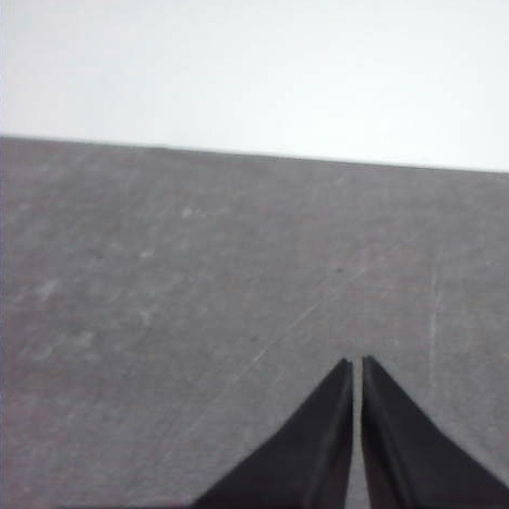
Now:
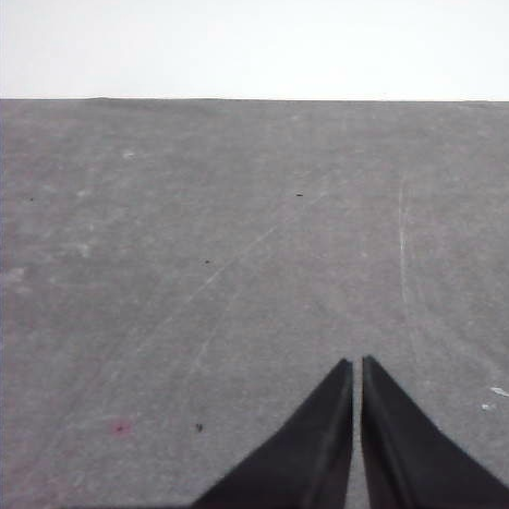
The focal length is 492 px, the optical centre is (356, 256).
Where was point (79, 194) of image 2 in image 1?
[142, 255]
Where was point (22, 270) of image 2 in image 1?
[91, 335]
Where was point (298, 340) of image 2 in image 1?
hidden
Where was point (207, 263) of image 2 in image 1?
[254, 340]
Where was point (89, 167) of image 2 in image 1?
[152, 225]
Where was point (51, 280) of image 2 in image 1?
[117, 348]
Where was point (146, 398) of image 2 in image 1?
[196, 481]
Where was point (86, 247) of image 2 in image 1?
[147, 315]
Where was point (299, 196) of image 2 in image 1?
[339, 271]
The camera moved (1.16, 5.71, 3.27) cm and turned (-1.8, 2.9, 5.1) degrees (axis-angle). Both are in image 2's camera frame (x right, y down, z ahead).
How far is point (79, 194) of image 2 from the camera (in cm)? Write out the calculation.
In image 1: (142, 255)
Lens distortion: small
Corrected for the turn = (142, 255) rotated by (1.8, -2.9, -5.1) degrees = (112, 260)
Shift in y = 260 - 194 = 66 px
Pixels from centre = 260 - 256 = 4 px
Depth = (focal length * move down - pixels from centre * move ahead) / shift = (492 * 5.71 - 4 * 3.27) / 66 = (2809.32 - 13.08) / 66 = 2796.24 / 66 = 42.4 cm
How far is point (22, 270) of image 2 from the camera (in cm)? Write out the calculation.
In image 1: (91, 335)
Lens distortion: small
Corrected for the turn = (91, 335) rotated by (1.8, -2.9, -5.1) degrees = (67, 346)
Shift in y = 346 - 270 = 76 px
Pixels from centre = 346 - 256 = 90 px
Depth = (focal length * move down - pixels from centre * move ahead) / shift = (492 * 5.71 - 90 * 3.27) / 76 = (2809.32 - 294.3) / 76 = 2515.02 / 76 = 33.1 cm
